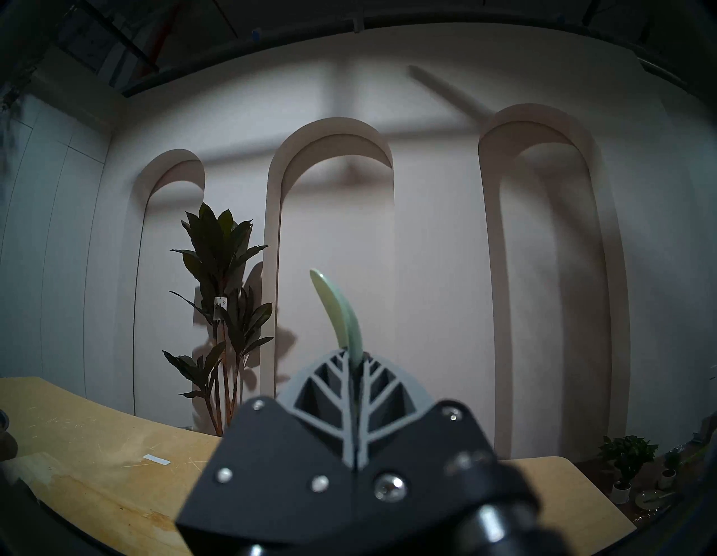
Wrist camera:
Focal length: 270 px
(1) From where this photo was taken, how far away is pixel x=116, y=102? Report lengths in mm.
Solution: 2019 mm
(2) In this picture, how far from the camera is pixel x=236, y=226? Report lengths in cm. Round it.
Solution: 153 cm
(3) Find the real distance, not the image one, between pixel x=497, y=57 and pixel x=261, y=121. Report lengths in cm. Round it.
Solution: 168 cm
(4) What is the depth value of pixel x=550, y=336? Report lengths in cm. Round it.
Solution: 146 cm
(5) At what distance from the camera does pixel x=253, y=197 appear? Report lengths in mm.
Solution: 1710 mm
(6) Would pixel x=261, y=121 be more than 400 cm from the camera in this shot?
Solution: no
